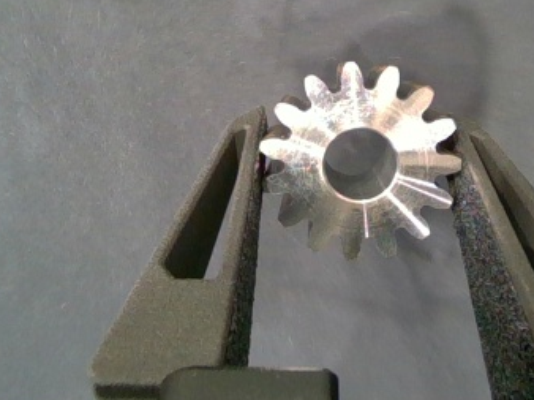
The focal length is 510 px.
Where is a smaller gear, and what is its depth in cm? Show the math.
Position in the image: (315, 182)
Edges: (347, 62), (370, 237)
Size in the image = sqrt((370 - 347)^2 + (237 - 62)^2) = 177 px
True size ≈ 3.7 cm
Distance from the camera = focal length * true size / size in the image = 510 * 3.7 / 177 = 10.7 cm
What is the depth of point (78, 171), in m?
0.176
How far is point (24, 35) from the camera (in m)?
0.171
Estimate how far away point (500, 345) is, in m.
0.085
